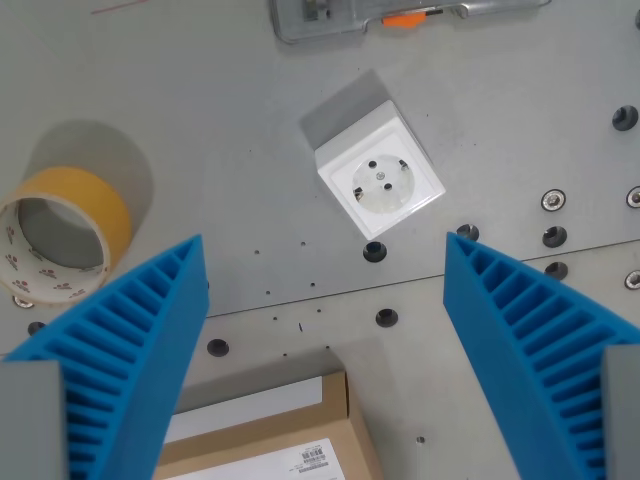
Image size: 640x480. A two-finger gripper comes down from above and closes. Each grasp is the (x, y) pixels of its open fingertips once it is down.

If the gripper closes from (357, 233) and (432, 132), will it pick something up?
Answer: Yes

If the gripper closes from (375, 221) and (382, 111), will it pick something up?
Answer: No

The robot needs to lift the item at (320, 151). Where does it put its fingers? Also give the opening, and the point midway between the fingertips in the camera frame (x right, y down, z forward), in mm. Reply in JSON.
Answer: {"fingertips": [[328, 201], [431, 133]], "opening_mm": 84, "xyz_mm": [38, -53, 412]}

